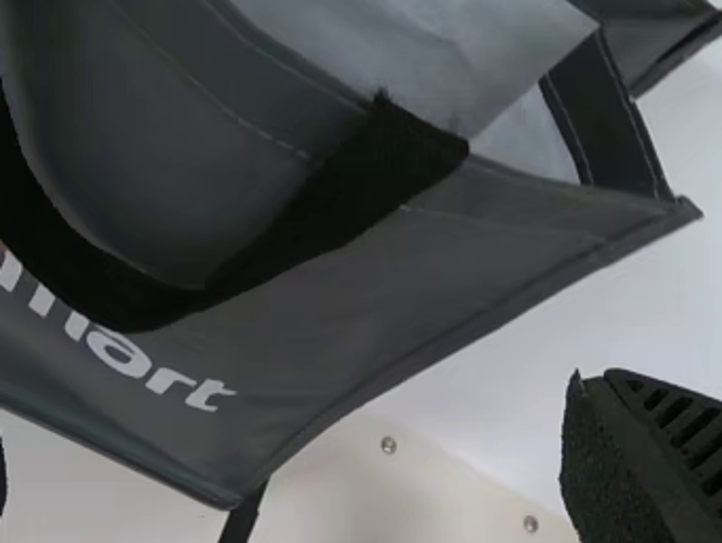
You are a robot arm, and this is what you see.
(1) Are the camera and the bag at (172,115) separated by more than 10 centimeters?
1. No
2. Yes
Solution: 2
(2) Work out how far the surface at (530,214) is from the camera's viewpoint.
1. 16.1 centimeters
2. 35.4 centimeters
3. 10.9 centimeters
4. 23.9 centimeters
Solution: 4
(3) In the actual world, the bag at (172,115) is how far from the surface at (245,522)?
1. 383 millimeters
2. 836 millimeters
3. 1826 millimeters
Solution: 1
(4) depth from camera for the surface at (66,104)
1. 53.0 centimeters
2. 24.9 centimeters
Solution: 2
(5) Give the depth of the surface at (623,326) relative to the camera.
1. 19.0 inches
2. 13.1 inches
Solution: 1
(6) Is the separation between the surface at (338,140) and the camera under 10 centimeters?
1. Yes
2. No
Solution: 2
